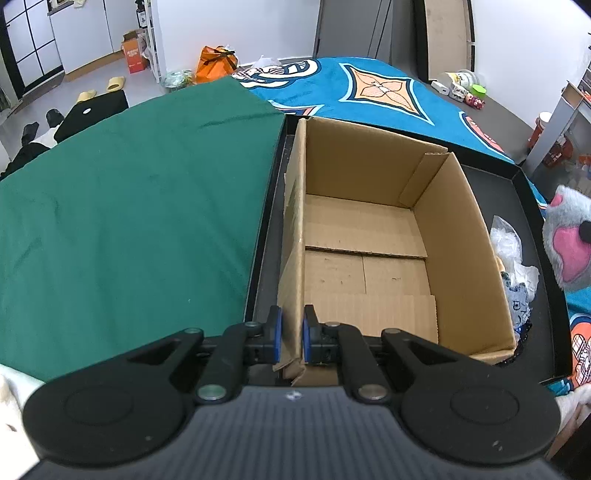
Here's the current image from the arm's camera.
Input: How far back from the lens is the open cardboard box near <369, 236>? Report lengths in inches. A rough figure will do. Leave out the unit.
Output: 10
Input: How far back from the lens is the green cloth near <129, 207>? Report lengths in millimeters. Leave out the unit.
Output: 278
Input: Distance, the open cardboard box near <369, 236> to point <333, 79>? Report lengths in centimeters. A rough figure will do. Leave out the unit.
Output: 37
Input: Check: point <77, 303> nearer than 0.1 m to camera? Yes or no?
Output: No.
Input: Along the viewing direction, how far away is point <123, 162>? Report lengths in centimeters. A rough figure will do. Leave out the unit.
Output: 31
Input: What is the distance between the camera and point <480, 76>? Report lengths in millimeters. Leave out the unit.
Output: 656
